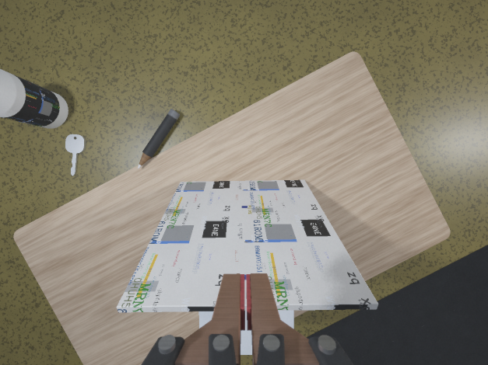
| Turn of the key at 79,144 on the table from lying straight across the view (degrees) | 84 |
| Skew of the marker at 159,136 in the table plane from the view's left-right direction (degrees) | 56 |
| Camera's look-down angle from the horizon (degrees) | 88 |
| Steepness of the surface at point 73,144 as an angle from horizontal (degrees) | 0 |
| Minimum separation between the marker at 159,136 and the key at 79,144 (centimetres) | 8.0 |
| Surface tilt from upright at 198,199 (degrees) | 24 |
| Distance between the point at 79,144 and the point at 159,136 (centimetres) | 11.2 |
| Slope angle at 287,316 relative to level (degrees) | 0 |
